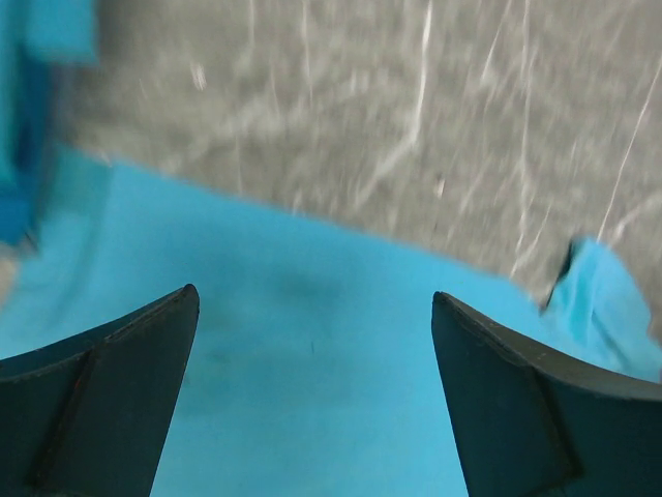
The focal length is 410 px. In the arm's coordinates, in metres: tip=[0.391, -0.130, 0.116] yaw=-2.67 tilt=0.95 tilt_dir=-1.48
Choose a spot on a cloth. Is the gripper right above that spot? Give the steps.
Cloth: pixel (310, 393)
Where the gripper would land: (242, 277)
Gap right in the picture ~ 0.047 m
Gap up in the picture ~ -0.078 m
Picture right, in the arm's axes = (cos(yaw), sin(yaw)) = (cos(-2.67), sin(-2.67)) = (-0.891, -0.454)
Picture up, in the arm's axes = (-sin(yaw), cos(yaw)) = (0.454, -0.891)
Move = gap right * picture right + gap up * picture up = 0.047 * (-0.891, -0.454) + (-0.078) * (0.454, -0.891) = (-0.077, 0.048) m
Goal = tip + move = (0.391, -0.130) + (-0.077, 0.048) = (0.314, -0.082) m
Length of the move = sqrt((-0.077)**2 + 0.048**2) = 0.091 m
Lined up (within 0.02 m)? 0.091 >= 0.02, so no
